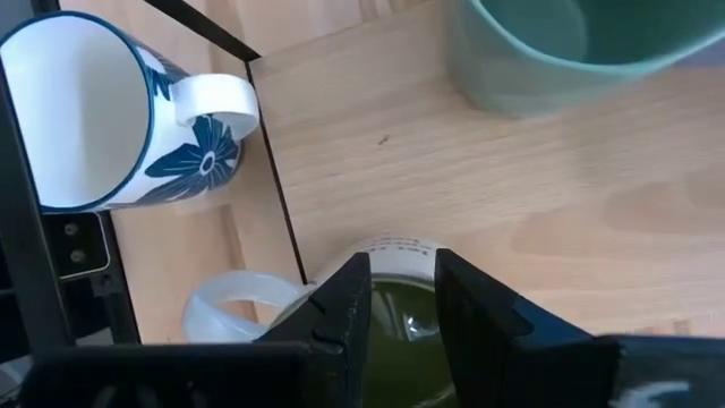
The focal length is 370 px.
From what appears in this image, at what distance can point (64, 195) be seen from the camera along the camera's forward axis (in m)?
0.157

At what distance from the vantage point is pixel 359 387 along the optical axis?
0.079 meters

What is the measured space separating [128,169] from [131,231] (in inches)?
5.64

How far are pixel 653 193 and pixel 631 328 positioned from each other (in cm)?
6.9

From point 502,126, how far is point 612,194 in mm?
65

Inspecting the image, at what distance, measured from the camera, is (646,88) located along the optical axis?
0.182 metres

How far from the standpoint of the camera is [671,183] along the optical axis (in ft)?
0.597

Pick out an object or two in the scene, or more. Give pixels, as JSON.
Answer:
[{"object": "olive-green mug", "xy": [395, 323]}]

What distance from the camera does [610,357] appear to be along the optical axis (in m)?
0.039

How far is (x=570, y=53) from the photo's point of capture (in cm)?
18.6

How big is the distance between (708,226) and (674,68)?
0.261 feet

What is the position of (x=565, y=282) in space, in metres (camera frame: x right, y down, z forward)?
(0.101, 0.040, 0.190)

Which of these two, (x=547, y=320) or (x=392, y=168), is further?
(x=392, y=168)

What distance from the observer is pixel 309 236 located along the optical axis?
20.7 centimetres

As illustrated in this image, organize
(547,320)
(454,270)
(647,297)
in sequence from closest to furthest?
1. (547,320)
2. (454,270)
3. (647,297)

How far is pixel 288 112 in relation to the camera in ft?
0.679

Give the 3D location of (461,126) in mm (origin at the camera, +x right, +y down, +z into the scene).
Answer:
(48, -42, 194)
